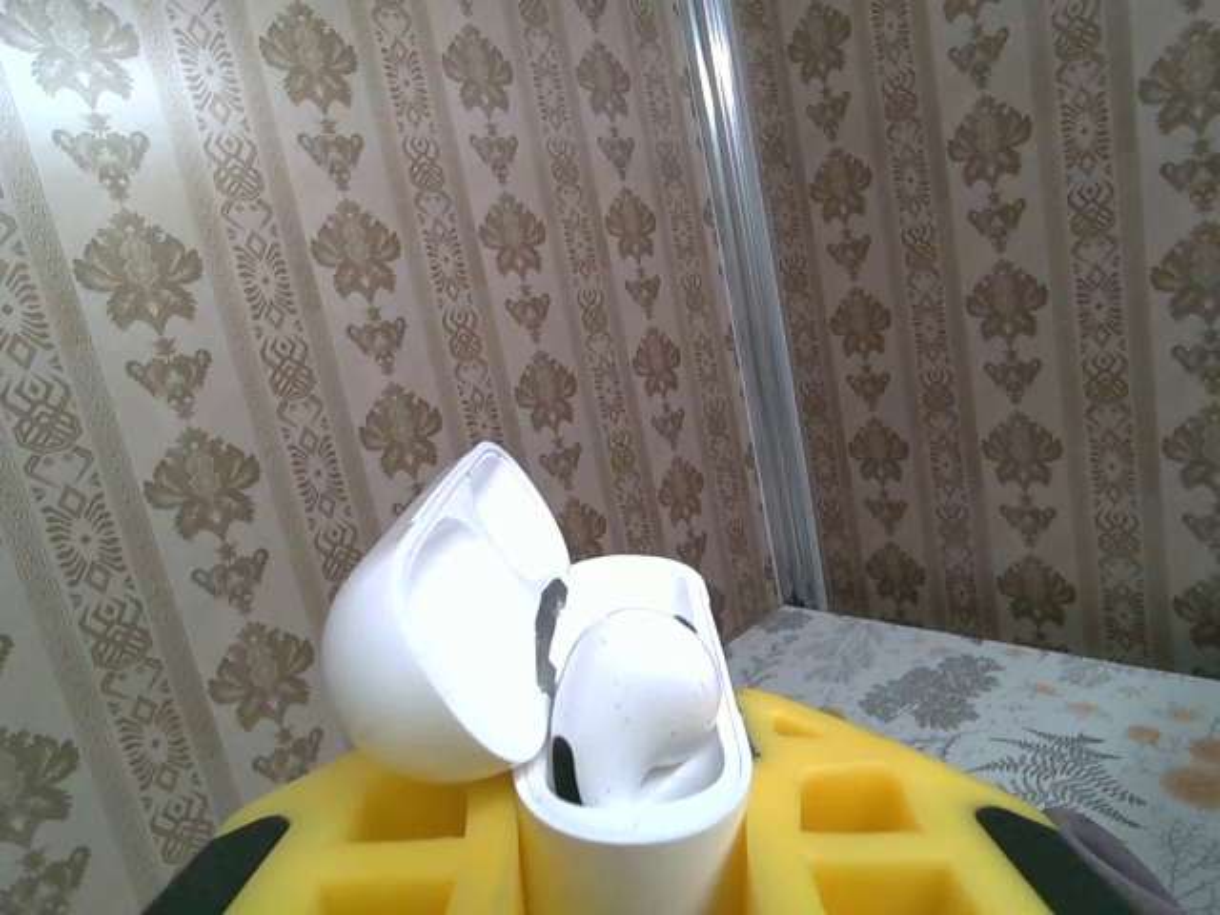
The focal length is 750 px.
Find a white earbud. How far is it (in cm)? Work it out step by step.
Location: (637, 696)
Edge pixels: (553, 707), (719, 707)
Size in the image = 719 − 553 = 166 px
Physical size ≈ 1.5 cm
Depth = focal length × physical size / size in the image = 750 × 1.5 / 166 = 6.8 cm
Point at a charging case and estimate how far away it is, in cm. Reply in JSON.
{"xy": [443, 637], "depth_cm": 6.3}
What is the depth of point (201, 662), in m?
0.47
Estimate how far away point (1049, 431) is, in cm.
64.1
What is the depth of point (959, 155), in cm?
63.7
